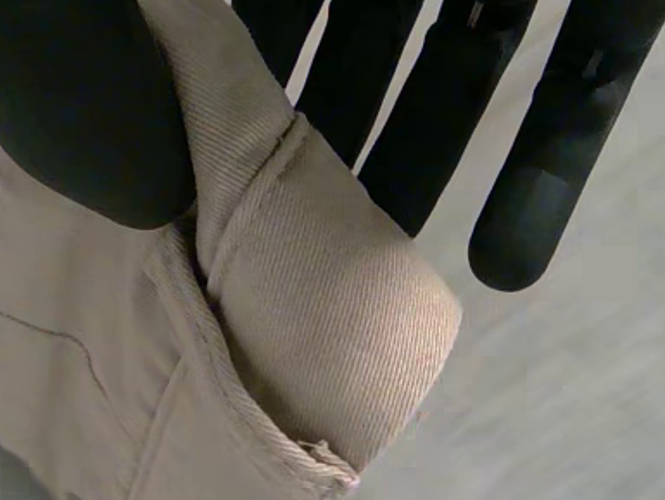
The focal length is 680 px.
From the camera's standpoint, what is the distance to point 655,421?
1.589 feet

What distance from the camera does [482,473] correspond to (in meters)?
0.476

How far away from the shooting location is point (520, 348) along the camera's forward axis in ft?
1.595

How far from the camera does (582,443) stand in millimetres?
487

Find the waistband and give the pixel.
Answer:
[306,275]

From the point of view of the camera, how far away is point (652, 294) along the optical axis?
0.494 metres

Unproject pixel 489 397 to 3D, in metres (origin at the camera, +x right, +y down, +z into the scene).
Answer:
(0.110, 0.103, 0.480)

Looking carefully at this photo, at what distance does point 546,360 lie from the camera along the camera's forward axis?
1.607 feet

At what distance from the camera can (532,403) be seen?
1.599 ft

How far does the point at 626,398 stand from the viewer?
488 millimetres

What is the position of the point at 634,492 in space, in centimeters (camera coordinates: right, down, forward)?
(21.1, 16.9, 47.9)
